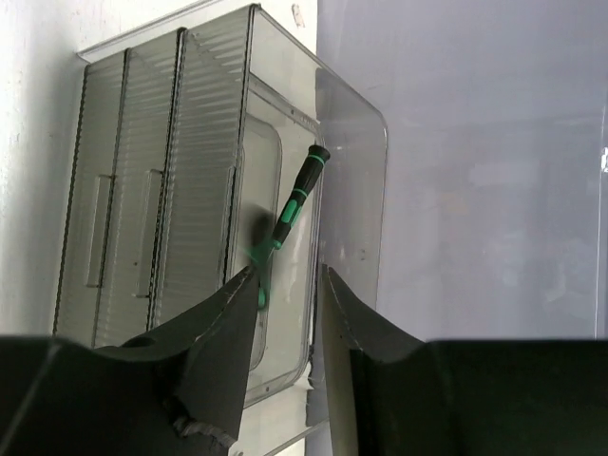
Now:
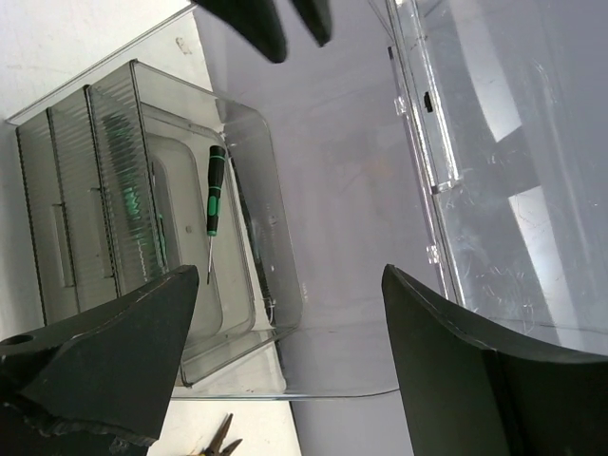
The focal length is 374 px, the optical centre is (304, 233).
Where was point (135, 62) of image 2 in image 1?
[257, 8]
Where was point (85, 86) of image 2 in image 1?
[181, 30]
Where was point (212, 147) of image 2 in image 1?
[314, 146]
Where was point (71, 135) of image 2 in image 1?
[146, 90]
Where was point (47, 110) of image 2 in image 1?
[127, 51]
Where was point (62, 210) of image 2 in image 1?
[110, 184]
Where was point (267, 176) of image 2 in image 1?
[360, 192]
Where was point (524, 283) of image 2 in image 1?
out of view
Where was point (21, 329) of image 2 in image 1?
[25, 318]
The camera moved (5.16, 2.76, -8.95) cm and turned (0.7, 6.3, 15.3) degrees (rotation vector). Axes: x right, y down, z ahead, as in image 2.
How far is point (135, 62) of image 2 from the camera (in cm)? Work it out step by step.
In image 1: (257, 8)
Lens distortion: small
With the camera's turn undone = (257, 8) rotated by (-0.7, -6.3, -15.3) degrees = (156, 34)
Disparity in y = 34 - 62 = -28 px
Pixels from centre = 34 - 233 = -199 px
Depth = (focal length · move down - pixels from centre · move ahead) / disparity = (374 · 2.76 - (-199) · (-8.95)) / (-28) = (1032.24 - 1781.05) / (-28) = -748.81 / (-28) = 26.7 cm
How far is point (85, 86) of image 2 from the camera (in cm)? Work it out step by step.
In image 1: (181, 30)
Lens distortion: small
With the camera's turn undone = (181, 30) rotated by (-0.7, -6.3, -15.3) degrees = (83, 72)
Disparity in y = 72 - 86 = -14 px
Pixels from centre = 72 - 233 = -161 px
Depth = (focal length · move down - pixels from centre · move ahead) / disparity = (374 · 2.76 - (-161) · (-8.95)) / (-14) = (1032.24 - 1440.95) / (-14) = -408.71 / (-14) = 29.2 cm
